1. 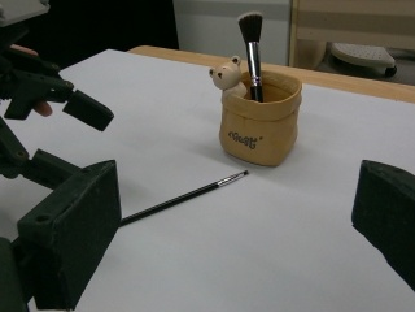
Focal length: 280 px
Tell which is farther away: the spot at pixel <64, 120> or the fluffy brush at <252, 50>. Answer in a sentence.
Between the spot at pixel <64, 120> and the fluffy brush at <252, 50>, the object deeper in the scene is the spot at pixel <64, 120>.
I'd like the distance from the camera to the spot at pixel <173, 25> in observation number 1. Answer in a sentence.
From where the picture was taken, the spot at pixel <173, 25> in observation number 1 is about 66.2 inches away.
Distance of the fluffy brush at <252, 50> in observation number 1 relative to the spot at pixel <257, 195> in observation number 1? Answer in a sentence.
As the crow flies, the spot at pixel <257, 195> in observation number 1 to the fluffy brush at <252, 50> in observation number 1 is 5.8 inches.
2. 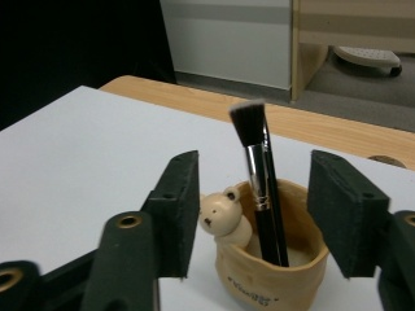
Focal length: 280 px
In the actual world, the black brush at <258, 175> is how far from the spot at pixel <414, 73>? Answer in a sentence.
The distance of the black brush at <258, 175> from the spot at pixel <414, 73> is about 73.6 inches.
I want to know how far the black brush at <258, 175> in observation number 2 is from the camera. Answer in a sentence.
The black brush at <258, 175> in observation number 2 sits 7.5 inches from the camera.
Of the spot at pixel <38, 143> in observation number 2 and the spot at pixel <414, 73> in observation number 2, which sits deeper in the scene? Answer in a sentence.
Depth comparison of the spot at pixel <38, 143> in observation number 2 and the spot at pixel <414, 73> in observation number 2: the farther is the spot at pixel <414, 73> in observation number 2.
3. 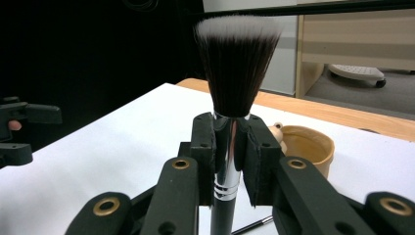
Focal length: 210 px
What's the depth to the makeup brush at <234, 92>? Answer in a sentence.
In this image, the depth of the makeup brush at <234, 92> is roughly 3.1 inches.
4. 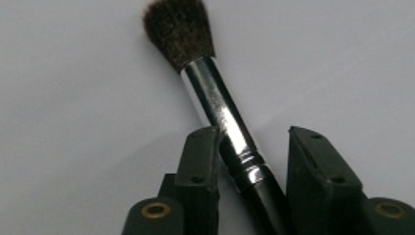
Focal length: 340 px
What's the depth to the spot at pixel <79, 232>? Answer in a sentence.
From the lens, the spot at pixel <79, 232> is about 4.1 inches away.
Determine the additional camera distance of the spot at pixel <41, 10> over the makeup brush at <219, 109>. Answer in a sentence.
Taking the makeup brush at <219, 109> as the reference, the spot at pixel <41, 10> is farther away by 1.8 inches.
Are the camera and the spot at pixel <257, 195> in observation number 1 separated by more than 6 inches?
yes
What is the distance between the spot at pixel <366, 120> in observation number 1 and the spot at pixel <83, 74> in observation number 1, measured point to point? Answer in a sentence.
Measured in 3D, the distance from the spot at pixel <366, 120> in observation number 1 to the spot at pixel <83, 74> in observation number 1 is 20.1 inches.
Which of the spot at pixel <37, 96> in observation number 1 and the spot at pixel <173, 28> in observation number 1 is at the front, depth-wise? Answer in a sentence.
Comparing the spot at pixel <37, 96> in observation number 1 with the spot at pixel <173, 28> in observation number 1, the nearer to the camera is the spot at pixel <37, 96> in observation number 1.
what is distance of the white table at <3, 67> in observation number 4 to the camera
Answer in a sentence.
The depth of the white table at <3, 67> in observation number 4 is 5.2 inches.
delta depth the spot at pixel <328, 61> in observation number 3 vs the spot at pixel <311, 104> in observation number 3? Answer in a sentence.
The depth of the spot at pixel <328, 61> in observation number 3 exceeds that of the spot at pixel <311, 104> in observation number 3 by 33.6 inches.
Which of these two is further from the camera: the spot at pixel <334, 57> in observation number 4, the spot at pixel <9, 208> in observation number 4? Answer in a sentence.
Of the pair the spot at pixel <334, 57> in observation number 4 and the spot at pixel <9, 208> in observation number 4, the one farther out is the spot at pixel <334, 57> in observation number 4.
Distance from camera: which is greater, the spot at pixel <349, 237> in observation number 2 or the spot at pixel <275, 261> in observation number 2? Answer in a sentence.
Depth comparison of the spot at pixel <349, 237> in observation number 2 and the spot at pixel <275, 261> in observation number 2: the farther is the spot at pixel <275, 261> in observation number 2.
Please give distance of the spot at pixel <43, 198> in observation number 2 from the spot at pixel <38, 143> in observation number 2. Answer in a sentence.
The distance of the spot at pixel <43, 198> in observation number 2 from the spot at pixel <38, 143> in observation number 2 is about 5.3 inches.
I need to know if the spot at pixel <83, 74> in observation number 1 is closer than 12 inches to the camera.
no
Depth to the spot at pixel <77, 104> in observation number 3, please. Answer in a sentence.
The camera depth at the spot at pixel <77, 104> in observation number 3 is 44.8 inches.
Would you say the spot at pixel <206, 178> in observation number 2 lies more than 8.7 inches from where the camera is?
yes
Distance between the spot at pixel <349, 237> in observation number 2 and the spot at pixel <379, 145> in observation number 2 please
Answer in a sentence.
The vector from the spot at pixel <349, 237> in observation number 2 to the spot at pixel <379, 145> in observation number 2 has a length of 12.8 inches.
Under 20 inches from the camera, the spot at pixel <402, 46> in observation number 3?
no
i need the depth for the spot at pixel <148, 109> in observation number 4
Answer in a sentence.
The camera depth at the spot at pixel <148, 109> in observation number 4 is 4.8 inches.
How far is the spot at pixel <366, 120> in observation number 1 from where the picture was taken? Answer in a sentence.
Measured from the camera, the spot at pixel <366, 120> in observation number 1 is 13.4 inches away.
